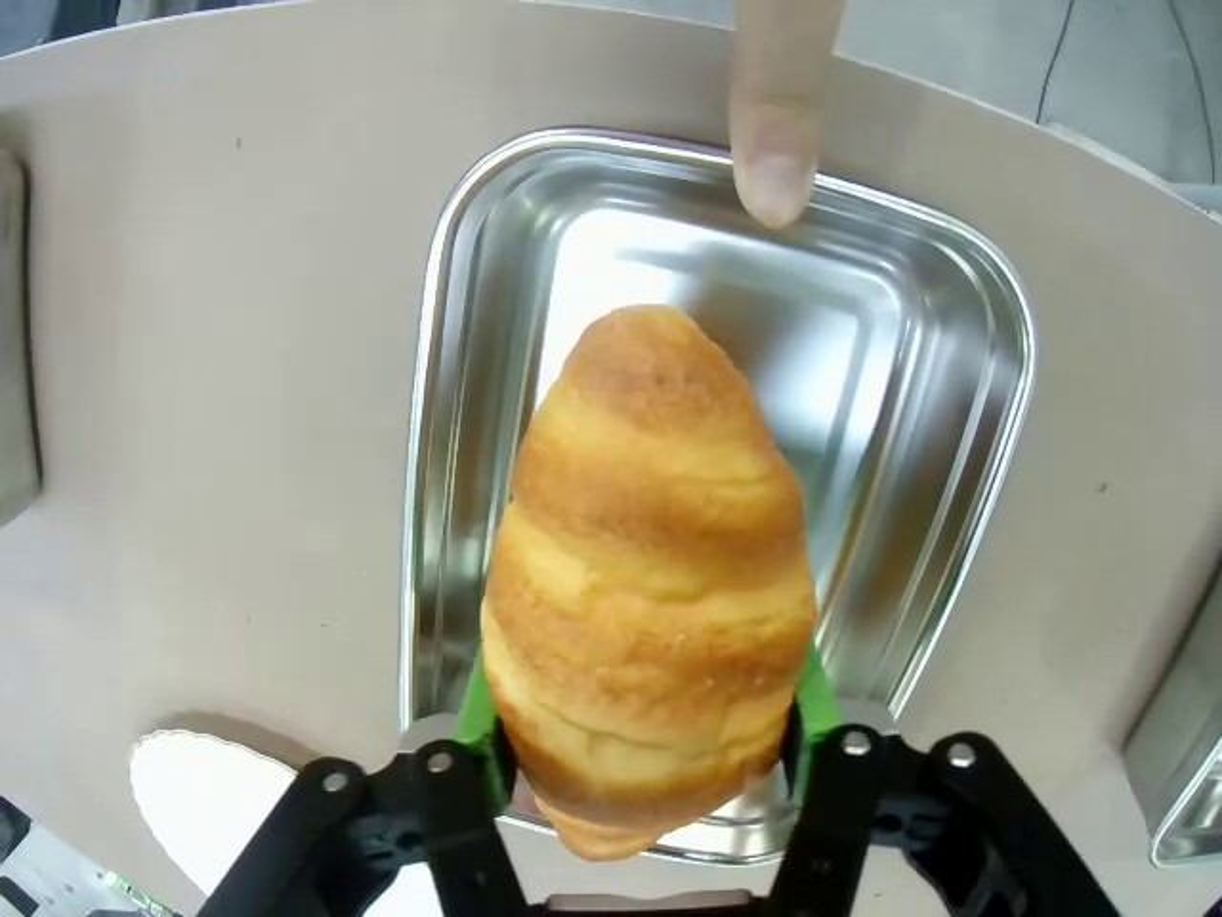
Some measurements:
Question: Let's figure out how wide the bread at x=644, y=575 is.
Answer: around 5.3 cm

